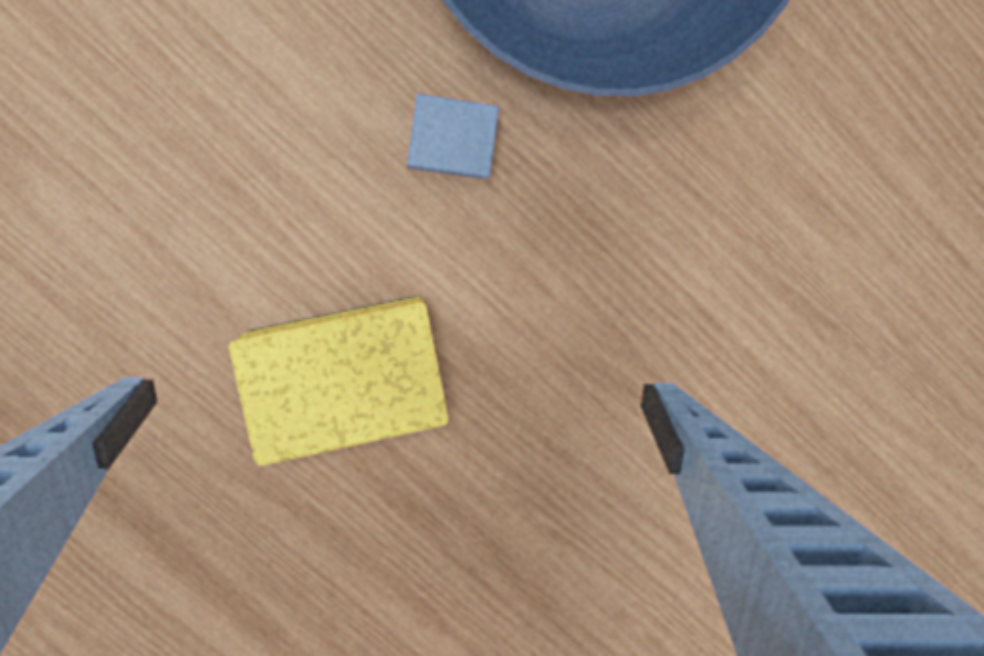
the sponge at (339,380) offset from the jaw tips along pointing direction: 17.0 cm
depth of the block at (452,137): 32.5 cm
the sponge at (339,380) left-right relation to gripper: left
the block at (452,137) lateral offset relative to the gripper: 0.7 cm right
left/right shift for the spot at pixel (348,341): 4.2 cm left
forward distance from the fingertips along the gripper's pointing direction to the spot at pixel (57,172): 22.4 cm
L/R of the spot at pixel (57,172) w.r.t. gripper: left
